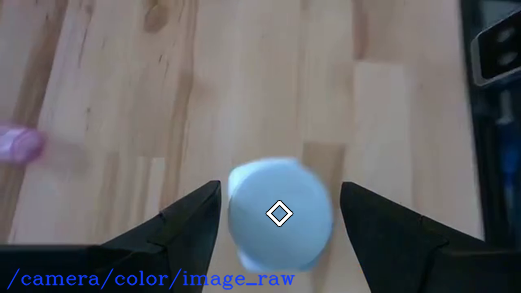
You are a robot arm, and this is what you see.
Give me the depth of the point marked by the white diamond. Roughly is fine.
9 cm.
